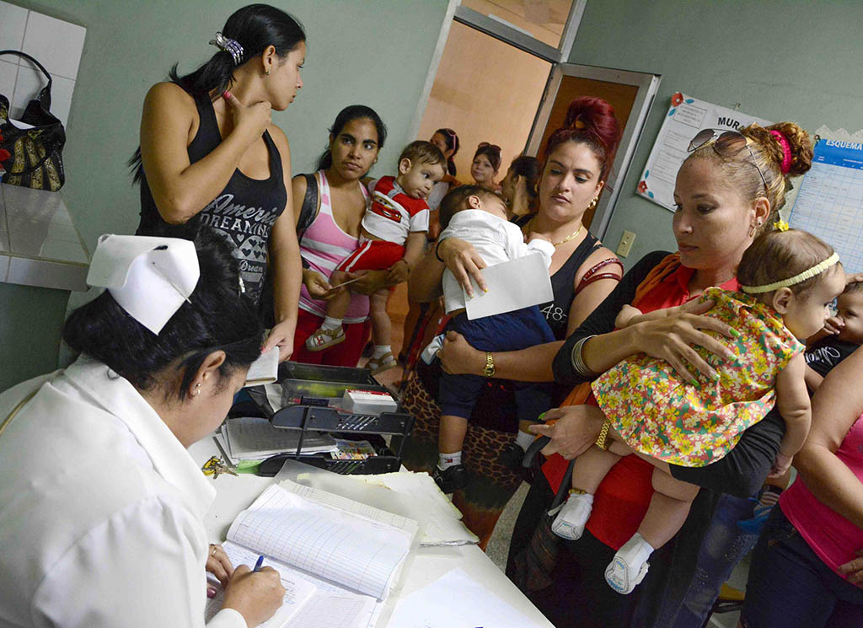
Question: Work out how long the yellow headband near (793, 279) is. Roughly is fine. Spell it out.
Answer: fifteen centimetres

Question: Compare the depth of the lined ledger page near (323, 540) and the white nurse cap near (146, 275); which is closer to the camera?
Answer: the white nurse cap

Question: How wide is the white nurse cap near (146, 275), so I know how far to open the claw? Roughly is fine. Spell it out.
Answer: twelve centimetres

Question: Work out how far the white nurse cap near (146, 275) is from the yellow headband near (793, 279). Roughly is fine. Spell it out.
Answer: ninety-five centimetres

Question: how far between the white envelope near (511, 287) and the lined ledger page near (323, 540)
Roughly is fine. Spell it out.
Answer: sixty-seven centimetres

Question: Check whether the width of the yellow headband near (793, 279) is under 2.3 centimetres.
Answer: yes

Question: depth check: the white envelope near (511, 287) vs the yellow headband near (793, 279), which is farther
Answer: the white envelope

